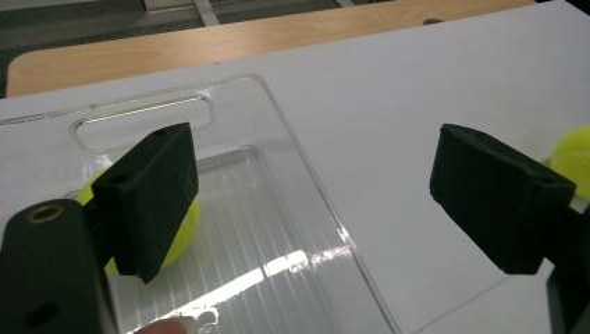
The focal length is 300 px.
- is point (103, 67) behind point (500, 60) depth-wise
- No
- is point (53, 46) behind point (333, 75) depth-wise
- Yes
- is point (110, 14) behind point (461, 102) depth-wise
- Yes
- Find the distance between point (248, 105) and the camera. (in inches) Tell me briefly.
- Roughly 11.6 inches.
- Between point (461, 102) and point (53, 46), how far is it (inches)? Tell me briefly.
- About 64.5 inches apart.
